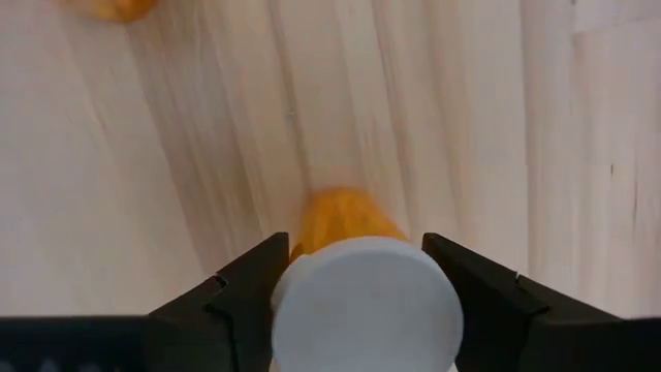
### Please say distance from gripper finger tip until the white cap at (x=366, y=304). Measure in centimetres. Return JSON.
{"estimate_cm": 3.3}

